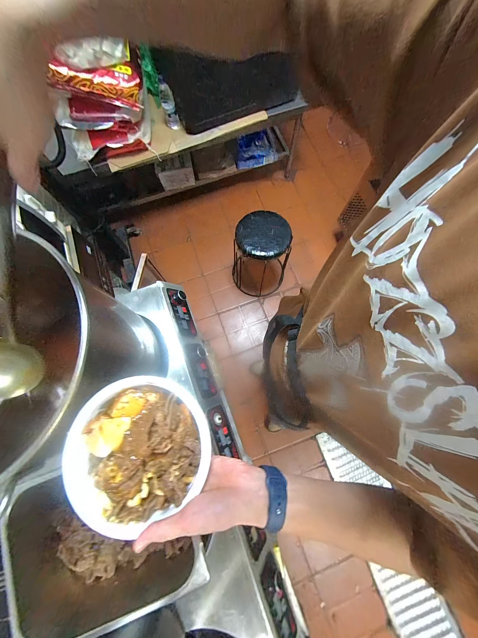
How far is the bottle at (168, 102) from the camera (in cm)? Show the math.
Opposite edges: (159, 75), (174, 130)
Actual size: about 28.0 cm
Size in the image = sqrt((174 - 159)^2 + (130 - 75)^2) = 57 px
Focal length: about 230 px
Depth = focal length * actual size / size in the image = 230 * 28.0 / 57 = 113.0 cm
